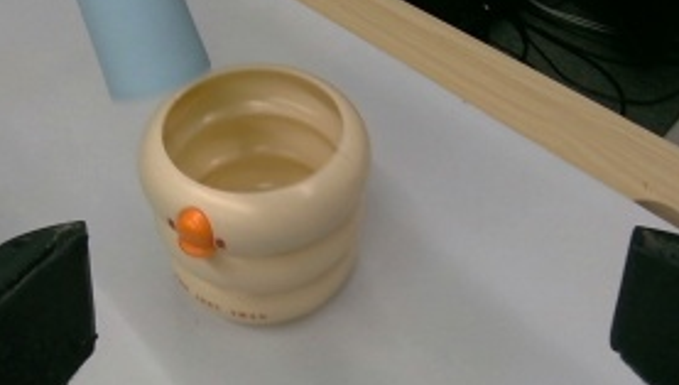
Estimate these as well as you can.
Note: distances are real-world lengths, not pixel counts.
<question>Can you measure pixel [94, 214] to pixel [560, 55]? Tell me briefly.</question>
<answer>Best guess: 152 centimeters.</answer>
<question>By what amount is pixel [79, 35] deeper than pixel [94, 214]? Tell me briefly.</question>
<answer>Close to 11 centimeters.</answer>
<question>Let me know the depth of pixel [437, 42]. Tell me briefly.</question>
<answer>It's about 47 centimeters away.</answer>
